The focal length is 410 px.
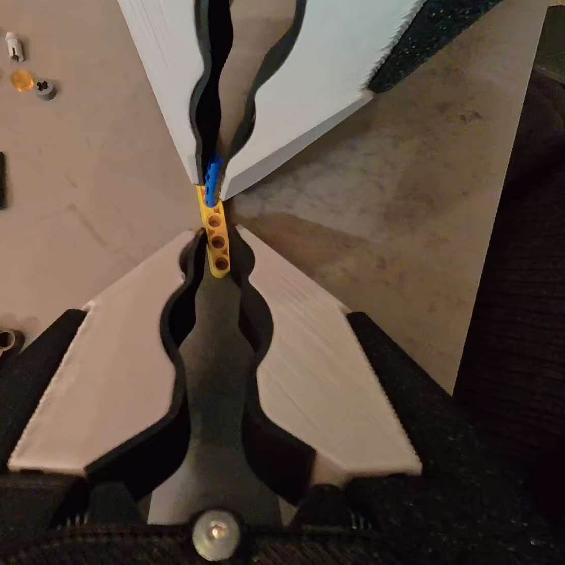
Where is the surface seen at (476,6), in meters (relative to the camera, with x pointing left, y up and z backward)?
(-0.033, 0.048, -0.076)

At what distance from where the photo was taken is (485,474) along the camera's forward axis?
0.069 metres

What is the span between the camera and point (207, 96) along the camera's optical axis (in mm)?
109

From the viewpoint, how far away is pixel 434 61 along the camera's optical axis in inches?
7.69

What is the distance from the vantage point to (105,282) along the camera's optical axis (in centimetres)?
13.9

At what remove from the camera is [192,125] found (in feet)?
0.362

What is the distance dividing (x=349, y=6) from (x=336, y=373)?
70 millimetres

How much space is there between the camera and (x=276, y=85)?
96mm

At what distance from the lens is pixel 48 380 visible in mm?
72

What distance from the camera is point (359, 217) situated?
0.557 ft

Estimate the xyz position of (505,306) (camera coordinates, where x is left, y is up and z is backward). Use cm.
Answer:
(-8.5, -0.9, -17.7)

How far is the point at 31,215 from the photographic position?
13.7 cm

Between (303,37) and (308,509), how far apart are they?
0.087 metres

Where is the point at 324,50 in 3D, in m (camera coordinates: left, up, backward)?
(-0.008, 0.049, -0.088)

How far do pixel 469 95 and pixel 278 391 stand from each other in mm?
177
